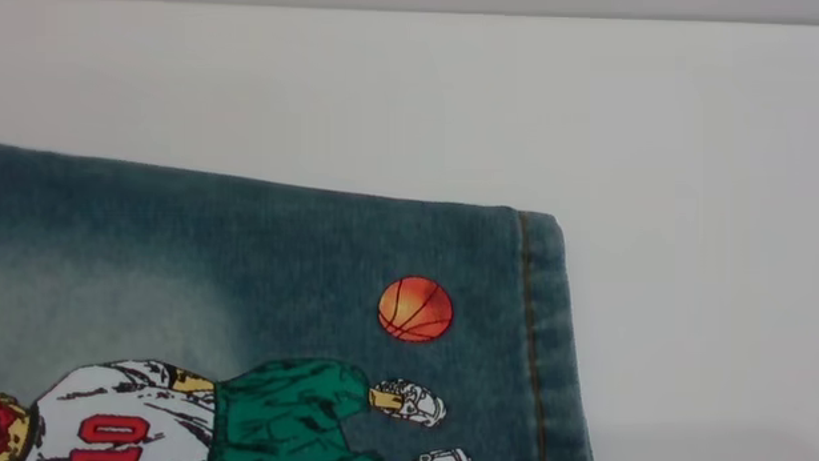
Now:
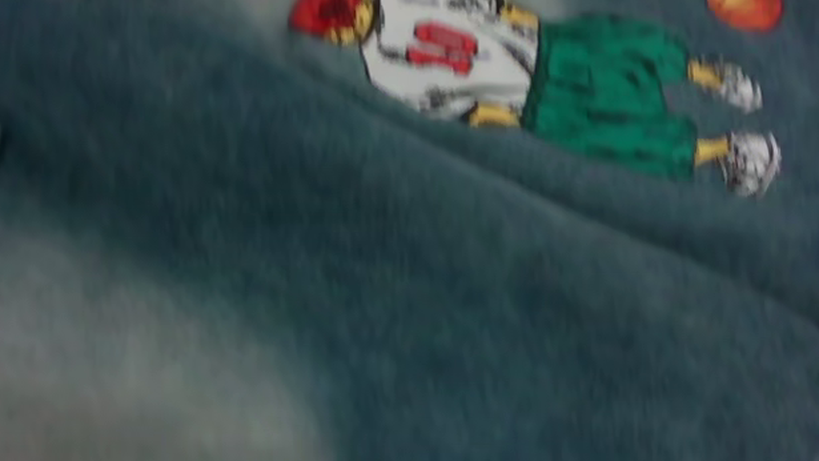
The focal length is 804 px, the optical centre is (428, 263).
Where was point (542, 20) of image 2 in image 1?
[217, 382]
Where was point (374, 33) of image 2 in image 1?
[34, 448]
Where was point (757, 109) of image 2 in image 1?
[440, 421]
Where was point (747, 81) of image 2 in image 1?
[427, 395]
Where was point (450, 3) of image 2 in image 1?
[119, 389]
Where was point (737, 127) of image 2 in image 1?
[423, 447]
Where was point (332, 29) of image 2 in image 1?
out of view
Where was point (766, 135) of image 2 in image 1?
[453, 449]
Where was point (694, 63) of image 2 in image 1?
[374, 388]
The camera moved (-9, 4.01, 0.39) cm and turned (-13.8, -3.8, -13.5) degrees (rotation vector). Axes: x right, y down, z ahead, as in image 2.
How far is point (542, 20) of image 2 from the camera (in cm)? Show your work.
Same point in image 1: (217, 382)
Lens distortion: small
With the camera's turn undone = (217, 382) rotated by (13.8, 3.8, 13.5) degrees = (274, 143)
Parallax in x = 274 - 542 = -268 px
Pixels from centre = 274 - 428 = -154 px
Depth = (focal length × move right - pixels from centre × move ahead) / parallax = (804 × (-9) - (-154) × 0.39) / (-268) = (-7236 - (-60.06)) / (-268) = -7175.94 / (-268) = 26.8 cm
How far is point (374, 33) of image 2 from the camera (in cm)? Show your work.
Same point in image 1: (34, 448)
Lens distortion: small
With the camera's turn undone = (34, 448) rotated by (13.8, 3.8, 13.5) degrees = (94, 164)
Parallax in x = 94 - 374 = -280 px
Pixels from centre = 94 - 428 = -334 px
Depth = (focal length × move right - pixels from centre × move ahead) / parallax = (804 × (-9) - (-334) × 0.39) / (-280) = (-7236 - (-130.26)) / (-280) = -7105.74 / (-280) = 25.4 cm
